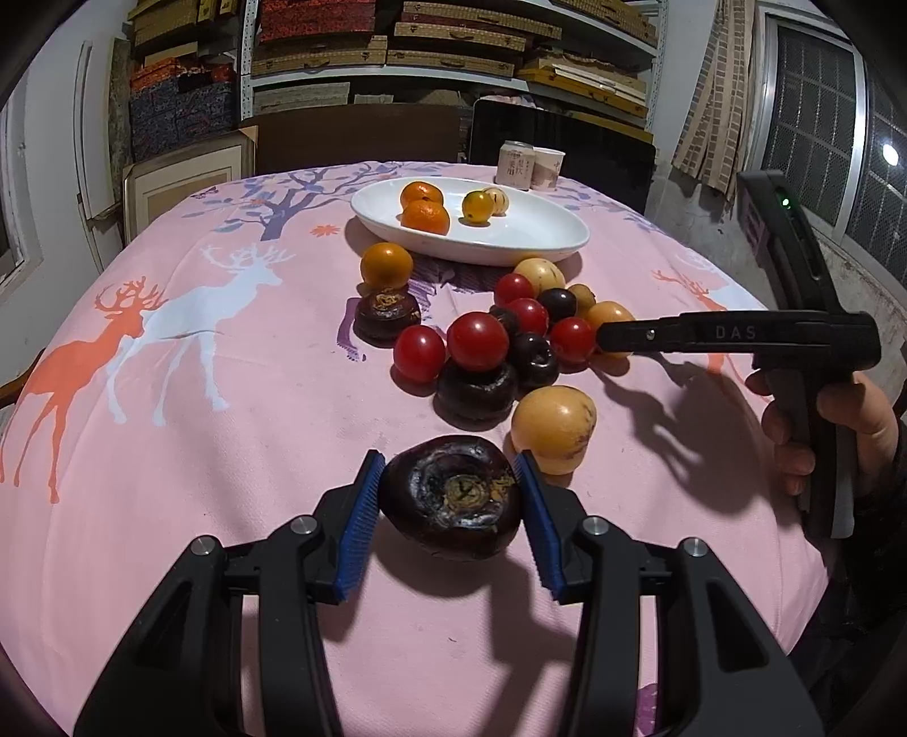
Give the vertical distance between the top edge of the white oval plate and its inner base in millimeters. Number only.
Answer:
31
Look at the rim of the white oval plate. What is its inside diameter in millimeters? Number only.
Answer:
246
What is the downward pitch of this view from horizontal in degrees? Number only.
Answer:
42
